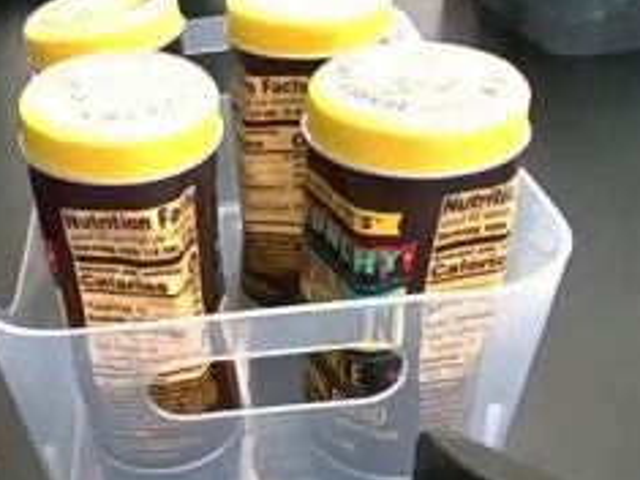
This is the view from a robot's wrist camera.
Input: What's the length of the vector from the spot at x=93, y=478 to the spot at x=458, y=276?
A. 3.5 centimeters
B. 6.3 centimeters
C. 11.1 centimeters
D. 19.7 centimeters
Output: C
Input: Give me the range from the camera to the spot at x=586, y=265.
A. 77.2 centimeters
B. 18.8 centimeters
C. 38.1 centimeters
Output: C
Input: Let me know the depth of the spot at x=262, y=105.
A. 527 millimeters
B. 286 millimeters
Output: B
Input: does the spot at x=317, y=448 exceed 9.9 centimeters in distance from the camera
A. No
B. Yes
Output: B
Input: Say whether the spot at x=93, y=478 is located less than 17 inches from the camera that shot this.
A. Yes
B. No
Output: A
